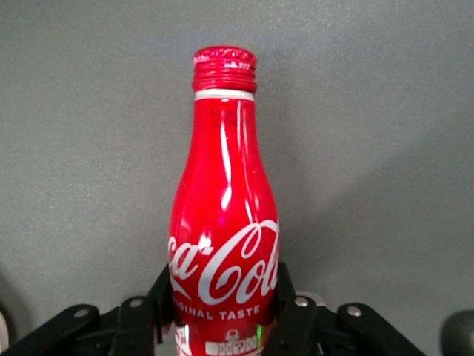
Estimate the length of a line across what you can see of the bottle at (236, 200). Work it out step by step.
Real size ≈ 4.2 cm
Endpoints: (174, 200), (273, 200)
Size in the image = 273 − 174 = 99 px
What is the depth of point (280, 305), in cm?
11.3
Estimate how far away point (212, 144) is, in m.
0.113
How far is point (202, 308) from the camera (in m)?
0.113
